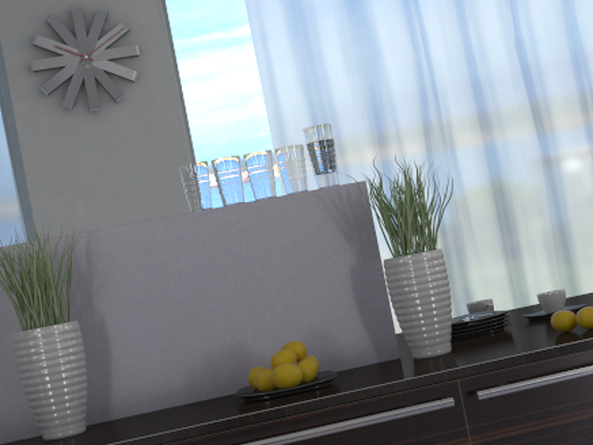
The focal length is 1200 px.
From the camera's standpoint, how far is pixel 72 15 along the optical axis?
5689 mm

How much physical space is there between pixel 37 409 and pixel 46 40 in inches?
131

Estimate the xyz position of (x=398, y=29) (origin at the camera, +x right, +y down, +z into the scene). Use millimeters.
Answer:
(516, -979, 6060)

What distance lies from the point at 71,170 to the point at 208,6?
1139 millimetres

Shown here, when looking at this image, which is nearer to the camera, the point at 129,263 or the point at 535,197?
the point at 129,263

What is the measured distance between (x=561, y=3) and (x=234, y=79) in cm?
175

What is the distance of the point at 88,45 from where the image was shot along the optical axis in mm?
5697

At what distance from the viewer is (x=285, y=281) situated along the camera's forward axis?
115 inches

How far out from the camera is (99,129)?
5.74 m

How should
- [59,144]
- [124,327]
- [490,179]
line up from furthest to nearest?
[490,179]
[59,144]
[124,327]

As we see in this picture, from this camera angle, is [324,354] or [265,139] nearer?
[324,354]

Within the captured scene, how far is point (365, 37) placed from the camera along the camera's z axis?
6.06 meters

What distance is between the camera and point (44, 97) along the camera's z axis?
5.70m

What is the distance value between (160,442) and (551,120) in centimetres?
426

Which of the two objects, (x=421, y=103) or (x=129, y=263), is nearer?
(x=129, y=263)

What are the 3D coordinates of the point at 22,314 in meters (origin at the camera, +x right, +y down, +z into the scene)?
(-0.60, 0.20, 2.68)

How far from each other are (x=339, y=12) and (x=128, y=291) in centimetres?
342

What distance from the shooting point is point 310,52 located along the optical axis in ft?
19.7

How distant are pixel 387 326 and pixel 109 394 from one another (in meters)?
0.69

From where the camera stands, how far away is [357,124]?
6.00m

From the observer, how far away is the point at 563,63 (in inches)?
244

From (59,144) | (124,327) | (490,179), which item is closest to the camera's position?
(124,327)

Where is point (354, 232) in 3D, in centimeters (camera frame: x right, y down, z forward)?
(14, 2, 297)
